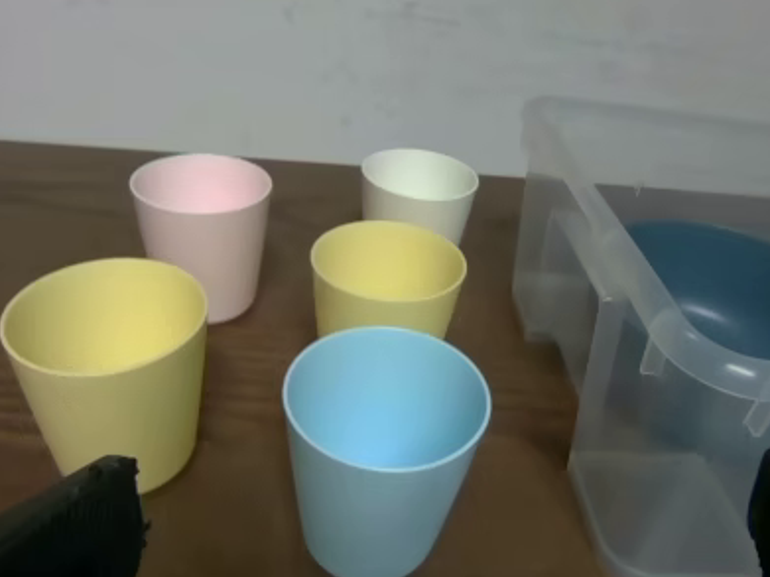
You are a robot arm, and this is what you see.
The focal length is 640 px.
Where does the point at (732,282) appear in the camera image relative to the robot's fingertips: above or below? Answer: above
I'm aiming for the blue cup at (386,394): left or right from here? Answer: left
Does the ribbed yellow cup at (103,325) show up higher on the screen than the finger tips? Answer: yes
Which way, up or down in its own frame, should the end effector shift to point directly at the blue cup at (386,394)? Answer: down
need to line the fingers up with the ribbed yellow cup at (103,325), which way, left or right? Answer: left
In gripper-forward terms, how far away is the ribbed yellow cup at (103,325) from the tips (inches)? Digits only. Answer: 7.0
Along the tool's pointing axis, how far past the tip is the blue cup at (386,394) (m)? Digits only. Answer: 0.151
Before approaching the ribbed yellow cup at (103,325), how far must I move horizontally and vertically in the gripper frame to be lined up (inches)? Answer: left: 6.0 and down: 3.3
